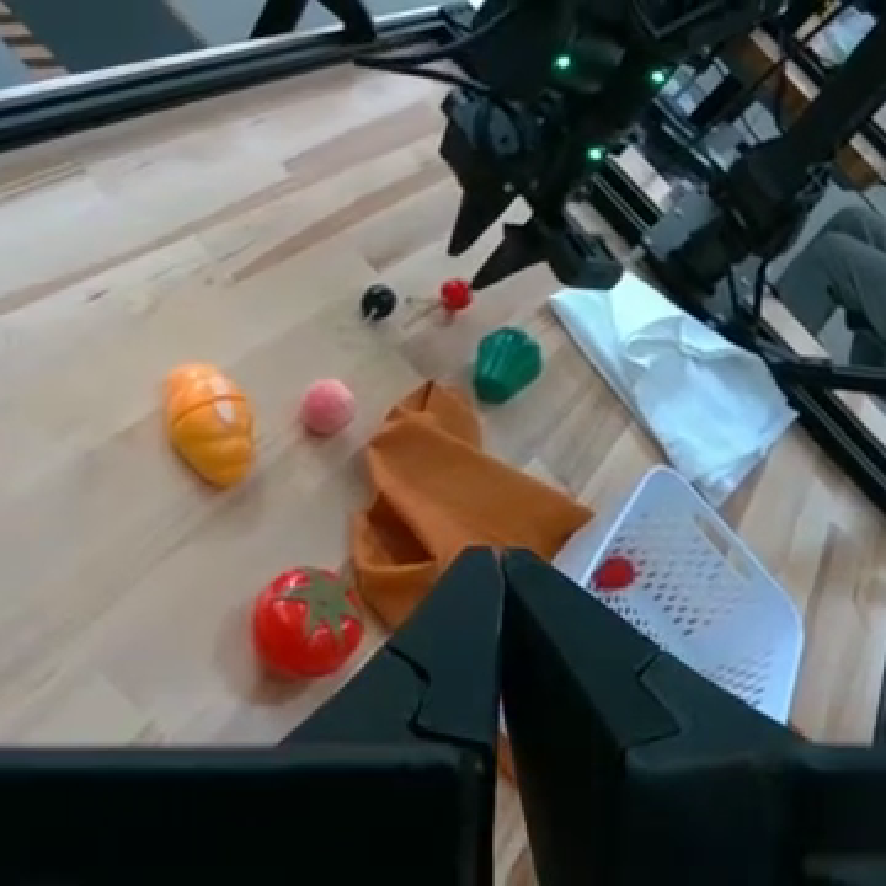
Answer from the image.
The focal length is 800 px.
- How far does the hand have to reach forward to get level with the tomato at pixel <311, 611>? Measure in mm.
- 232 mm
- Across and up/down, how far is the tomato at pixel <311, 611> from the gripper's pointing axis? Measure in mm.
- left 71 mm, down 145 mm
